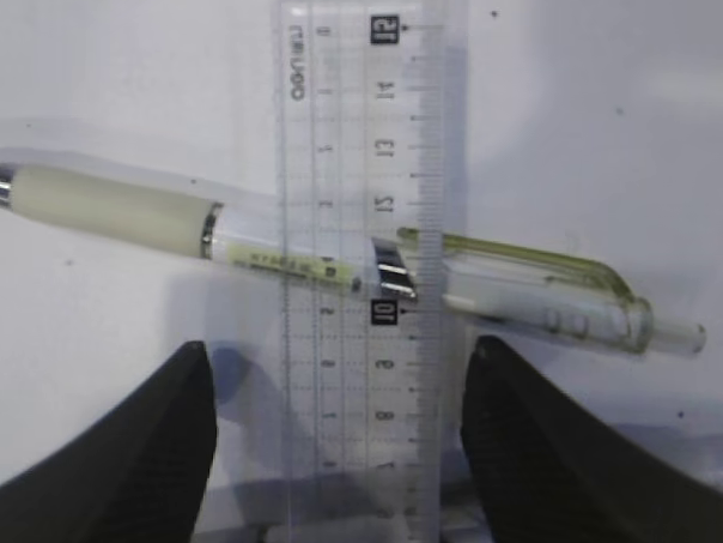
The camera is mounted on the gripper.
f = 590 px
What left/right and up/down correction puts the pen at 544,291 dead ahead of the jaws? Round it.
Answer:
The in-plane displacement between the gripper axis and the pen at 544,291 amounts to 0.04 meters right and 0.02 meters up.
